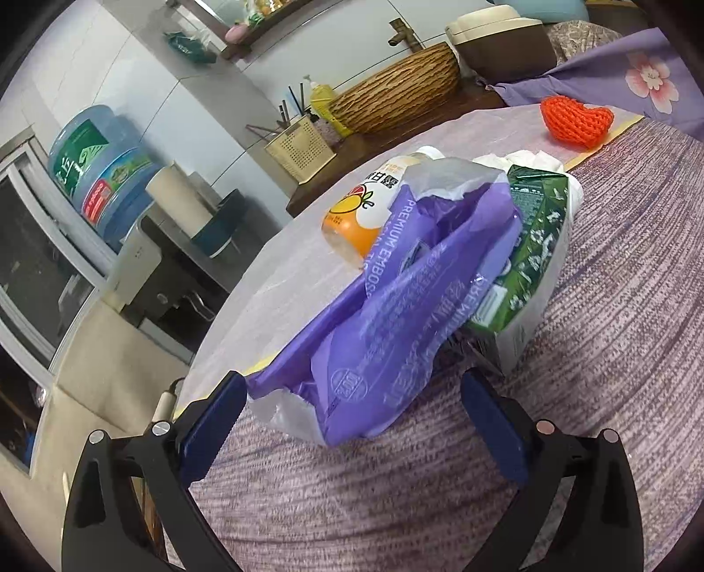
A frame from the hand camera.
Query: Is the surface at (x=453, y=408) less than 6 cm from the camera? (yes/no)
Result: No
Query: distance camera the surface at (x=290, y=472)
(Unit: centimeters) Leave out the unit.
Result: 15.1
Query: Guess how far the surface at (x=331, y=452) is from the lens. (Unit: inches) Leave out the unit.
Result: 5.8
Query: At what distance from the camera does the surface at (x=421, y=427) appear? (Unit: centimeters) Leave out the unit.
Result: 12.8
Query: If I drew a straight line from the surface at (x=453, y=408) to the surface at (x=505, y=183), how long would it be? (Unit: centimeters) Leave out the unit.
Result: 10.9
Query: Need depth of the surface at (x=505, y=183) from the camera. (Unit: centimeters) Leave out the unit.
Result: 8.8
